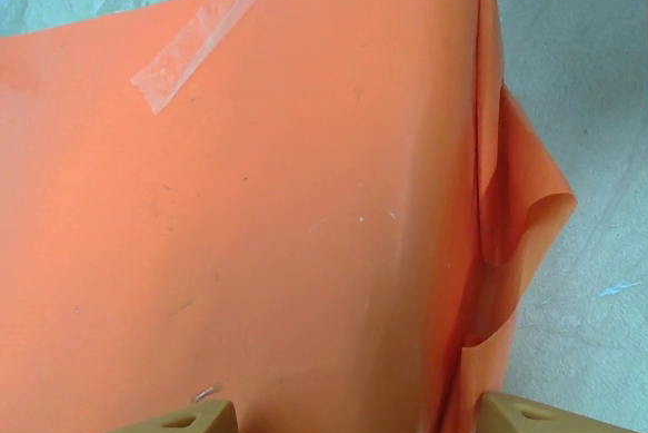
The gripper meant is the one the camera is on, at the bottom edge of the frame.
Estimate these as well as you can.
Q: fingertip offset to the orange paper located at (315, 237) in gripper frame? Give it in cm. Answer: 1.0 centimeters left, 3.0 centimeters up, 2.6 centimeters forward
